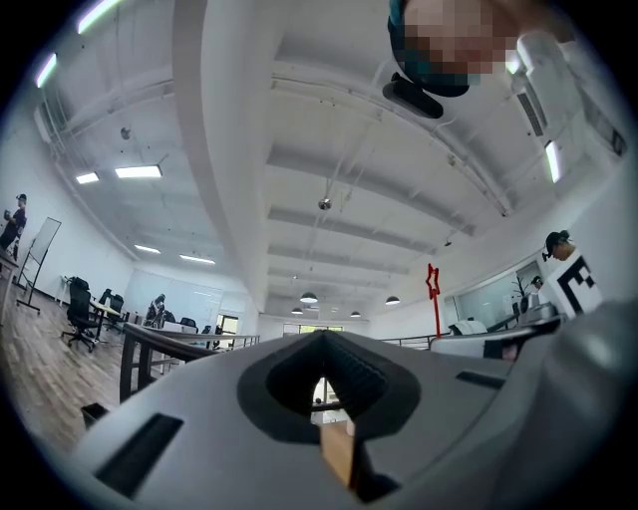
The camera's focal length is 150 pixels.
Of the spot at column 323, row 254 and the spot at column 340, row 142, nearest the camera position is the spot at column 340, row 142.
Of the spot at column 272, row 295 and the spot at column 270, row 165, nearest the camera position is the spot at column 270, row 165.
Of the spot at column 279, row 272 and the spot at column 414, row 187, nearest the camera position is the spot at column 414, row 187.
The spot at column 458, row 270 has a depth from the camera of 396 centimetres.
